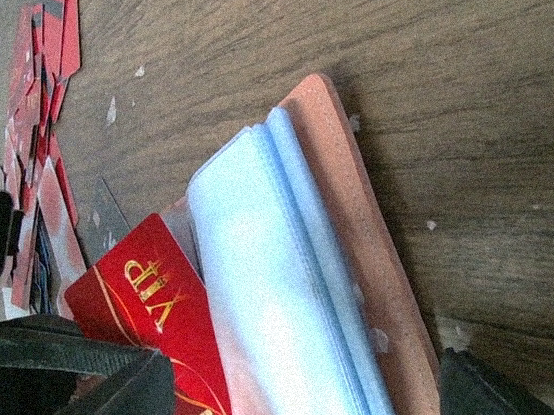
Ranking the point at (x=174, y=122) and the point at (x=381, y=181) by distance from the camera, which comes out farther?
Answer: The point at (x=174, y=122)
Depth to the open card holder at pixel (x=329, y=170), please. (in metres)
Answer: 0.111m
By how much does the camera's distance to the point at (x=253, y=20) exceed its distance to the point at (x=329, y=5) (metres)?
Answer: 0.026m
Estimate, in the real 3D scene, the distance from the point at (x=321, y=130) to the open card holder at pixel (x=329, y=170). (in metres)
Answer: 0.011m
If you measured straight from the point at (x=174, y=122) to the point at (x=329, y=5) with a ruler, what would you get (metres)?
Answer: 0.095m
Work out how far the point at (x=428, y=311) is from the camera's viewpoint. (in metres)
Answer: 0.099m
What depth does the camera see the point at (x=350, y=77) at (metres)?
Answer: 0.115m
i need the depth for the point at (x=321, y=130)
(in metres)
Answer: 0.112m
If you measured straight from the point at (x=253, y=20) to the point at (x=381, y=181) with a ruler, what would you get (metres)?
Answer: 0.076m
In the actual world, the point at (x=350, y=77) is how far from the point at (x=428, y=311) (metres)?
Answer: 0.064m
